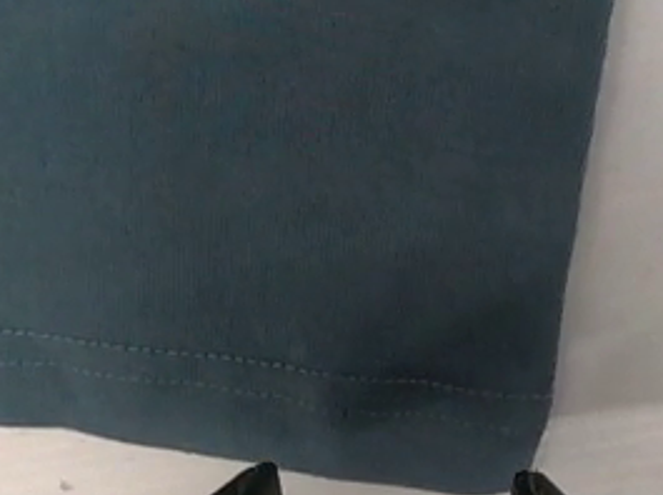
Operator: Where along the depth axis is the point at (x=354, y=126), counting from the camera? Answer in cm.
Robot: 13.1 cm
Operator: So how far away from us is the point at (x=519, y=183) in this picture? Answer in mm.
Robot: 132 mm
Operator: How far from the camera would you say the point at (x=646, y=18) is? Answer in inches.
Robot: 4.6 in
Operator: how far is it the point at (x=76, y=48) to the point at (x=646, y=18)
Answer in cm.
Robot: 7.0 cm
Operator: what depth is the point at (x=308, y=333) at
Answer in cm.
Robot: 15.2 cm
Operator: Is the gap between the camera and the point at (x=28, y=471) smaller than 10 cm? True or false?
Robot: false
